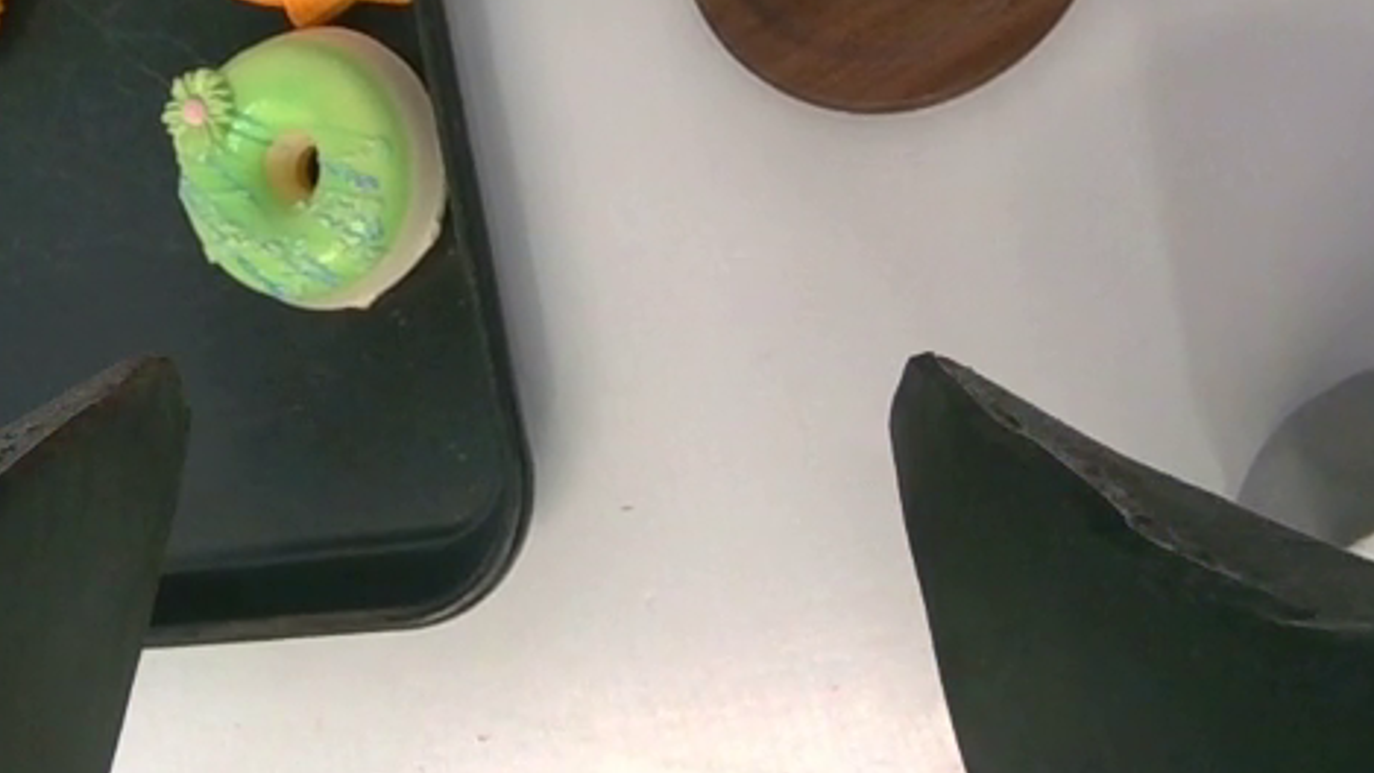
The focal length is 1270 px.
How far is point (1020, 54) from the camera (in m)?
0.258
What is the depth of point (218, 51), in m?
0.340
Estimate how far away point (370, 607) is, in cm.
30.6
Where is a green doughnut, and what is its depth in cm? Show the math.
Pixel: (306, 133)
Endpoints: (282, 37), (337, 310)
Size in pixels = sqrt((337 - 282)**2 + (310 - 37)**2) = 278 px
Physical size ~ 6.6 cm
Depth = focal length * physical size / size in pixels = 1270 * 6.6 / 278 = 30.2 cm
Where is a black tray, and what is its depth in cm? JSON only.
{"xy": [27, 276], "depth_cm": 36.9}
